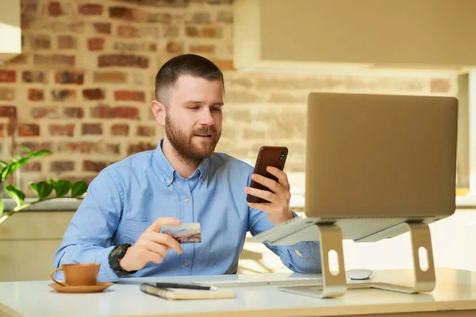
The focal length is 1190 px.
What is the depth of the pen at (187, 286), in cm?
250.9
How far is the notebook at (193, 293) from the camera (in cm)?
240.9
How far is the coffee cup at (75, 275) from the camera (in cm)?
251.9
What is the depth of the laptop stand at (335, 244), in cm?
251.4
